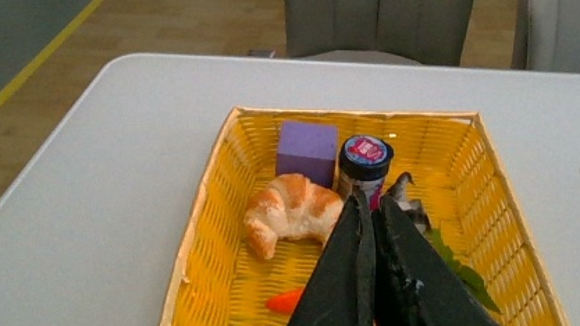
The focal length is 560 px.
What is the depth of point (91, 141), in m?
0.688
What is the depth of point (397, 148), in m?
0.617
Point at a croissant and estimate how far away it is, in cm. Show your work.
Location: (294, 208)
Edges: (245, 225), (339, 198)
Apparent span = √((339 - 245)² + (225 - 198)²) = 98 px
Real span ≈ 9.1 cm
Depth = focal length · real span / apparent span = 560 · 9.1 / 98 = 52.0 cm
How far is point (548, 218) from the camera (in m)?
0.576
